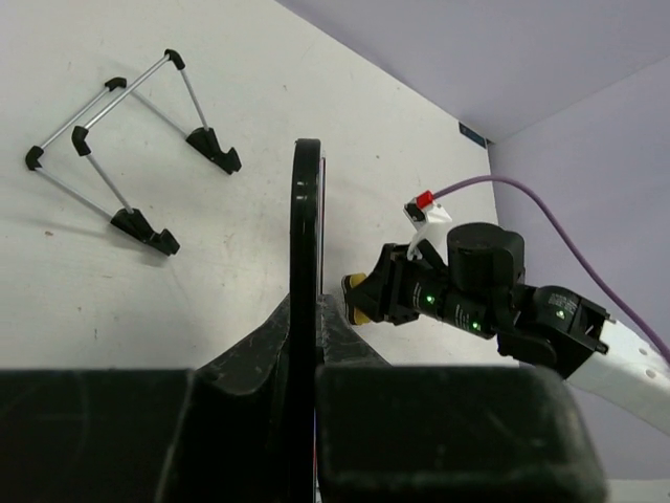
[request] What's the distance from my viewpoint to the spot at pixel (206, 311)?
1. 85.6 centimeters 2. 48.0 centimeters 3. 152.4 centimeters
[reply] 2
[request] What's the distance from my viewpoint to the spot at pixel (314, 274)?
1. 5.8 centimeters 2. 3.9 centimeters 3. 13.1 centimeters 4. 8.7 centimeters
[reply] 4
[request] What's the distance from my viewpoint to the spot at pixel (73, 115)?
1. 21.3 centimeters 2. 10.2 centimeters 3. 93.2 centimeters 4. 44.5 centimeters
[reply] 4
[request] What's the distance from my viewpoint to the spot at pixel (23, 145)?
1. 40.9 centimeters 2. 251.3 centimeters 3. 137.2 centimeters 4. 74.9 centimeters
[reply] 1
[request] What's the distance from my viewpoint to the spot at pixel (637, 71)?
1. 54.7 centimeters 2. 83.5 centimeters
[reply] 2
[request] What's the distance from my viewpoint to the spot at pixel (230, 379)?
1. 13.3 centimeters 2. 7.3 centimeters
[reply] 2
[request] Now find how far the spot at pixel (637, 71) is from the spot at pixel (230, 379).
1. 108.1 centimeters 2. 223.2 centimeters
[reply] 1
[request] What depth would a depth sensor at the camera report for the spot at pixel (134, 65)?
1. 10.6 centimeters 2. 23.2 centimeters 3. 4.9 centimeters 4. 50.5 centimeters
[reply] 4
